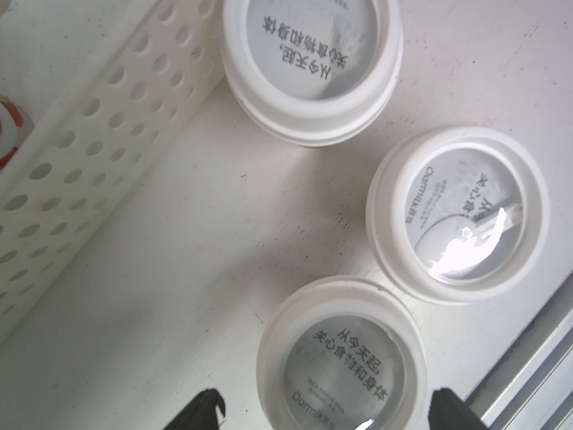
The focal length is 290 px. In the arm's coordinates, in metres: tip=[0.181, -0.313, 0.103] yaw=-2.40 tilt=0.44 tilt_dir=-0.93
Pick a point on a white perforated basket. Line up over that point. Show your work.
White perforated basket: at (130, 100)
Where the gripper would land: (324, 364)
Error right in the picture ≈ -0.080 m
Error up in the picture ≈ 0.104 m
Picture right, in the arm's axes = (cos(yaw), sin(yaw)) = (cos(-2.40), sin(-2.40)) = (-0.737, -0.675)
Picture up, in the arm's axes = (-sin(yaw), cos(yaw)) = (0.675, -0.737)
Move = error right · picture right + error up · picture up = -0.080 · (-0.737, -0.675) + 0.104 · (0.675, -0.737) = (0.129, -0.023) m
New position = tip + move = (0.181, -0.313) + (0.129, -0.023) = (0.310, -0.336) m
Length of the move = √(0.129² + (-0.023)²) = 0.131 m
Lined up before the move (within 0.02 m)? 0.131 ≥ 0.02, so no
